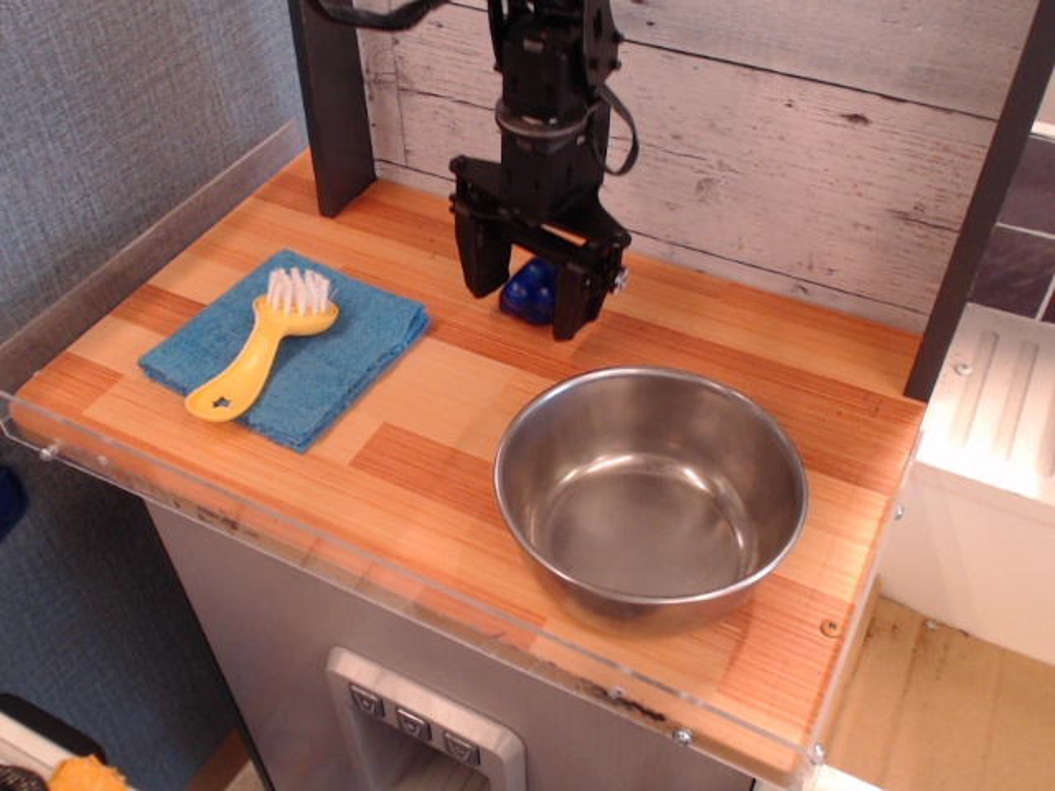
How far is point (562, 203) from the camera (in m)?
0.459
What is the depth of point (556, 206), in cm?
45.5
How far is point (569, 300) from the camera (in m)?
0.468
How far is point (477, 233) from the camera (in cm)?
48.8
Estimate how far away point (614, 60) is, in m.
0.432
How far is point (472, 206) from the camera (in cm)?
48.4
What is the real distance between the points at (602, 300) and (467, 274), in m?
0.072
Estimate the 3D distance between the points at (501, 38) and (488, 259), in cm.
12.1
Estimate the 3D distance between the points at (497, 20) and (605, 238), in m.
0.102
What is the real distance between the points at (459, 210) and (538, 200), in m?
0.052
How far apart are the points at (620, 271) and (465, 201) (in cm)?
8.6
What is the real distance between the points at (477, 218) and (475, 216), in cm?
0.1
